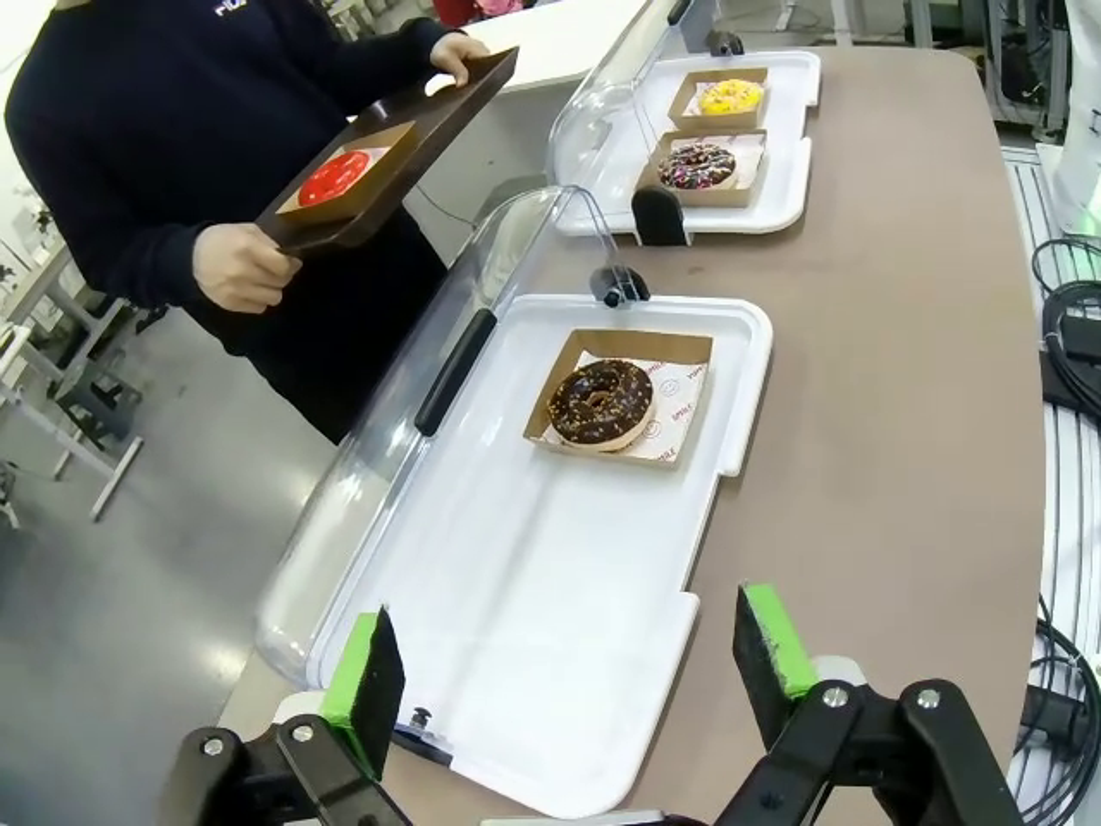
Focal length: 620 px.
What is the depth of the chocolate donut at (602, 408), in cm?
56.1
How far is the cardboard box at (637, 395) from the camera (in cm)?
56.9
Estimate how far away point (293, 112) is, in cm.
66.1
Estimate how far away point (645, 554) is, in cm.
46.9
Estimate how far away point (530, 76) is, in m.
1.095
